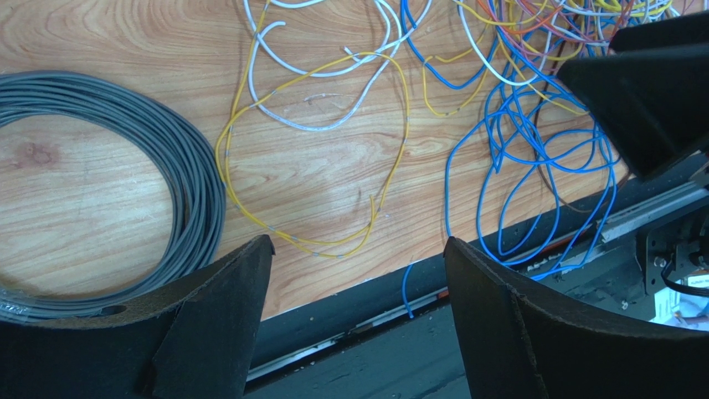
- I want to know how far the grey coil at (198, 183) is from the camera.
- 174 mm.
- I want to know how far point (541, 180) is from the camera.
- 279 mm.
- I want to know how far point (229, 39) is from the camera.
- 179 mm.
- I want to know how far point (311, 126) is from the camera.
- 201 mm.
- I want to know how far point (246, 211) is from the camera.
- 195 mm.
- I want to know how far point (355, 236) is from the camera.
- 224 mm.
